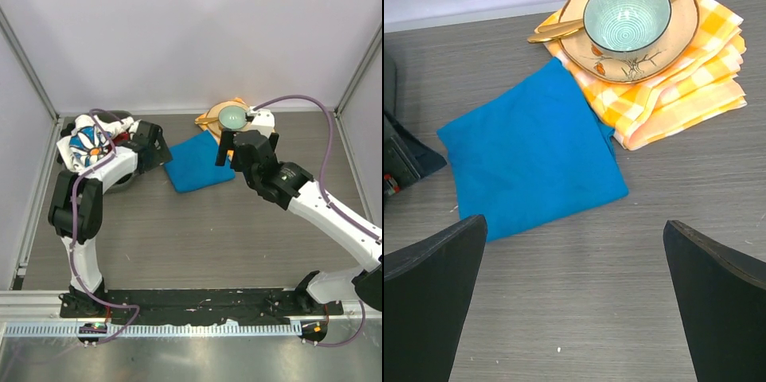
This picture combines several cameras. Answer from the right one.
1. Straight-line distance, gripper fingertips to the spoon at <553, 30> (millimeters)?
402 mm
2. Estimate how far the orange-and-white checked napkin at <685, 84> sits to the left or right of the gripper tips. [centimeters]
15 cm right
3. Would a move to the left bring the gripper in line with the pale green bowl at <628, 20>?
no
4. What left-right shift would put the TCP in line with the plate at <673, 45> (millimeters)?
131 mm right
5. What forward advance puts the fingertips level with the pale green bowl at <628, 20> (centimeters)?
36 cm
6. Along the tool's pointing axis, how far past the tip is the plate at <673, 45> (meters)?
0.35 m
